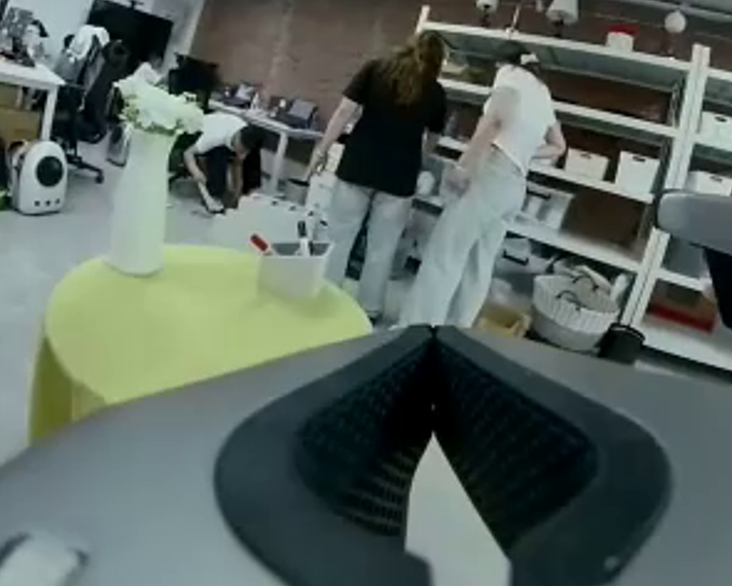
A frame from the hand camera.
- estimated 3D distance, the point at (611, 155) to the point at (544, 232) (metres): 0.9
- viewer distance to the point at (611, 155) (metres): 2.2
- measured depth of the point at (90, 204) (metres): 2.3
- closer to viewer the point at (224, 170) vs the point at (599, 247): point at (599, 247)
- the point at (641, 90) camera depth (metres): 2.0
